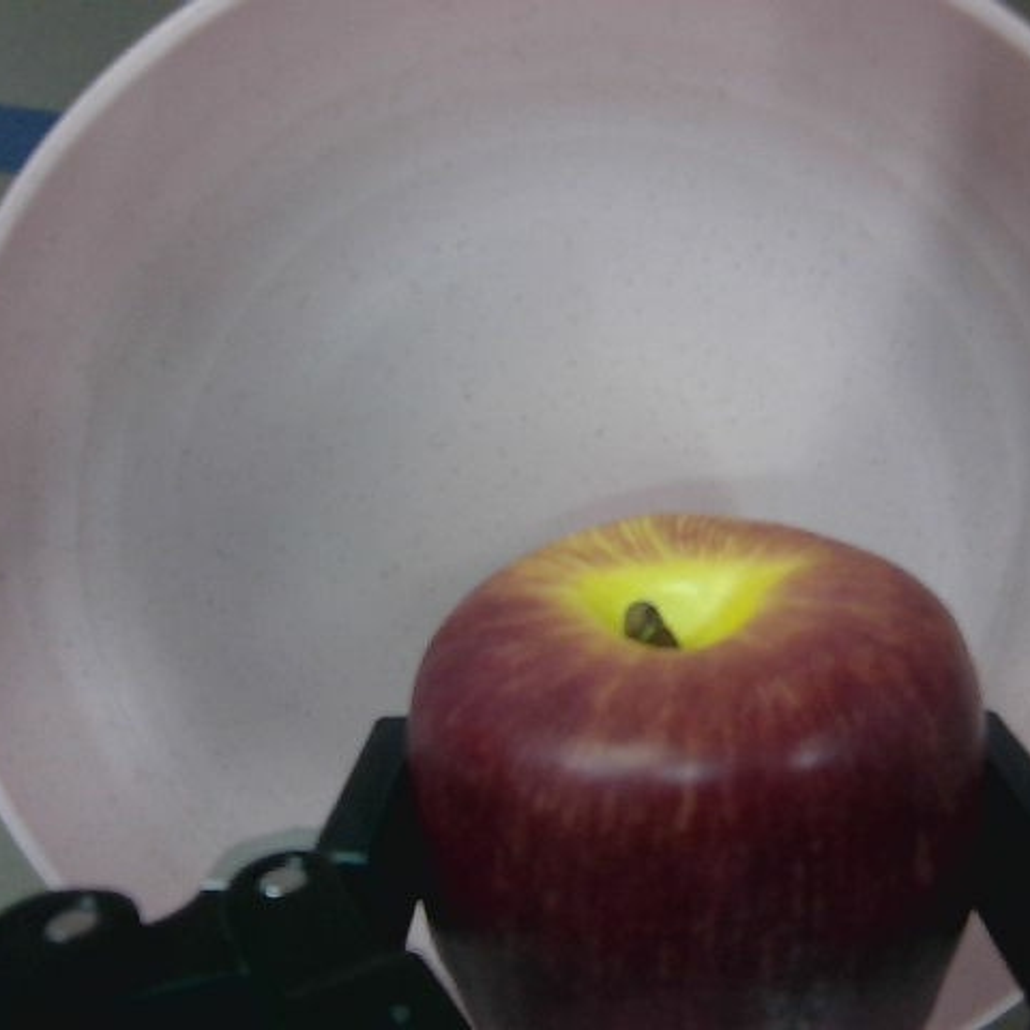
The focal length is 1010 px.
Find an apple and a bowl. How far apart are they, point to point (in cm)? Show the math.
Apple: pixel (696, 730), depth ≈ 11.0 cm
Bowl: pixel (383, 295), depth ≈ 15.5 cm
Difference in the image plane ≈ 7.3 cm
Depth difference = 15.5 - 11.0 = 4.5 cm
Total distance = √(difference in the image plane² + depth difference²) = √(7.3² + 4.5²) = 8.6 cm
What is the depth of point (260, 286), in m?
0.150
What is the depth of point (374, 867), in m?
0.116
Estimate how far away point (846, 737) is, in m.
0.111
